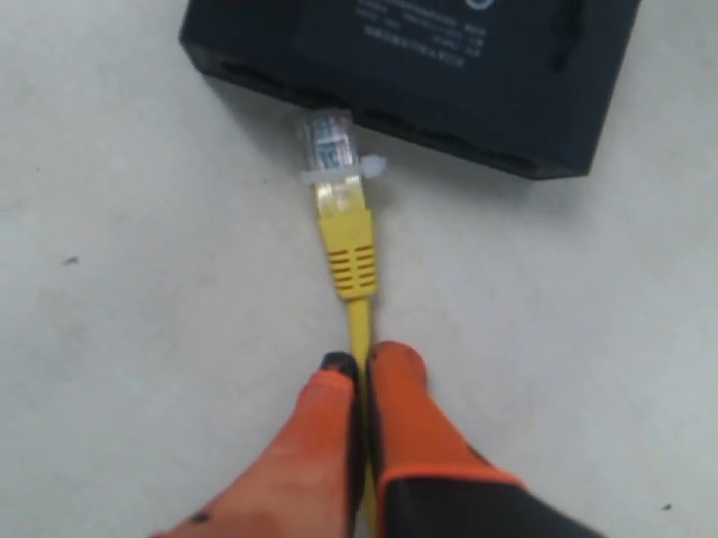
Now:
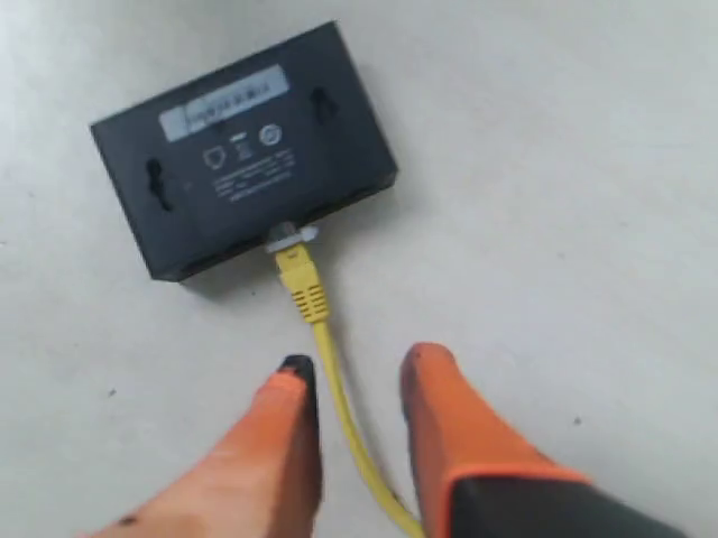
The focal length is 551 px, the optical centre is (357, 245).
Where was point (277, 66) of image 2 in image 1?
out of view
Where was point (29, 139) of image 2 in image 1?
out of view
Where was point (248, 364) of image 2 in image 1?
[278, 290]
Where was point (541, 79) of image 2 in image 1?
out of view
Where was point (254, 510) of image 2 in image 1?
on the gripper
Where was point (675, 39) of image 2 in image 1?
out of view
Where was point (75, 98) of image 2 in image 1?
out of view
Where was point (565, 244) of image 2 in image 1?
out of view
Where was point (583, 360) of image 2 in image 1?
[694, 435]
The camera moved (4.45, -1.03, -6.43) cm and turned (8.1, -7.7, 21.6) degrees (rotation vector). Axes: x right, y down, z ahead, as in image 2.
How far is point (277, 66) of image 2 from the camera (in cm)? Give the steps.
Match in image 1: out of view, so can't triangulate
Estimated depth ~ 17.8 cm
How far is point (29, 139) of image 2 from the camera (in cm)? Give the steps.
Match in image 1: out of view, so can't triangulate
Estimated depth ~ 20.0 cm
